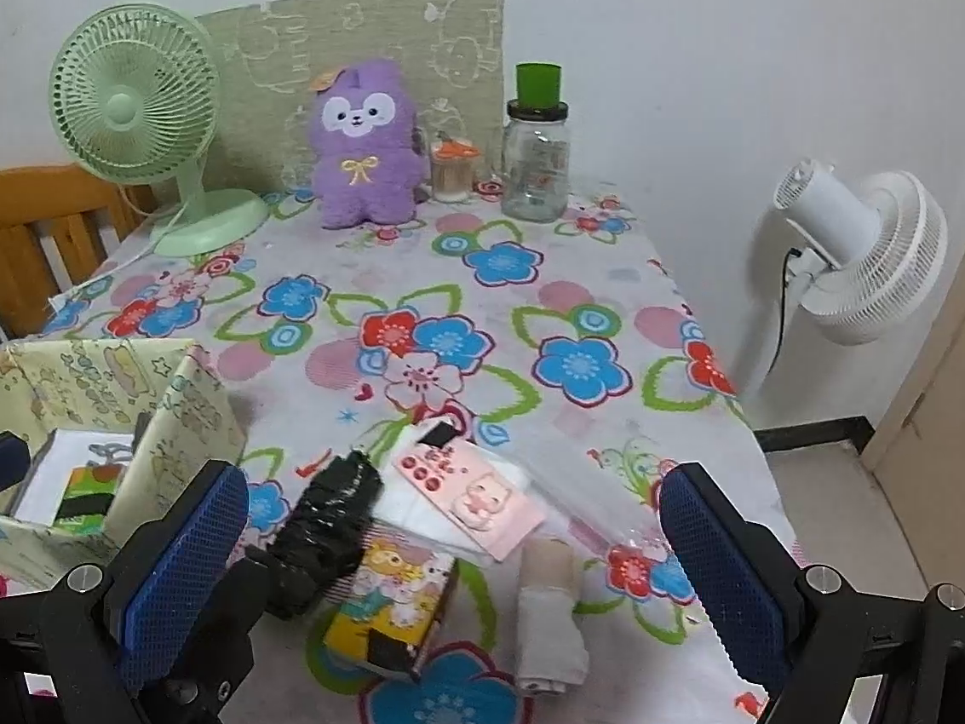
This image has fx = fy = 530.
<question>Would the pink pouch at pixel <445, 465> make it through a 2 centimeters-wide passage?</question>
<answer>No</answer>
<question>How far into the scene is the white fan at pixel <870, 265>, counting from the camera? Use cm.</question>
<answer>~55.7 centimeters</answer>
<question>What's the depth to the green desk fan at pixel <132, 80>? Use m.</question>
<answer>~0.434 meters</answer>
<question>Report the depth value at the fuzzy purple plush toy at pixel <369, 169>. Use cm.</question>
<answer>~60.3 centimeters</answer>
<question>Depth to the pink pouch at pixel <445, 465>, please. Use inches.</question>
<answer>~12.0 inches</answer>
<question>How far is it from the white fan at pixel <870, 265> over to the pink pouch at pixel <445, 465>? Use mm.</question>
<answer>~660 millimeters</answer>
